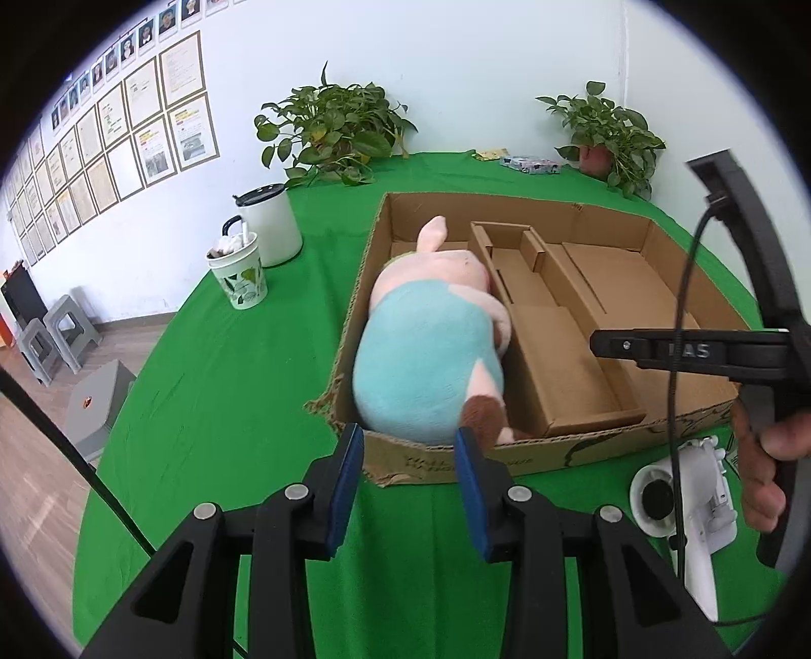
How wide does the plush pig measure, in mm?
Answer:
It's about 95mm across.
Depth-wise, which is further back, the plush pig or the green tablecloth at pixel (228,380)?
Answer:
The green tablecloth.
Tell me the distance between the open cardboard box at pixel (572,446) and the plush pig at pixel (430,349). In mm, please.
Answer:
Roughly 98mm.
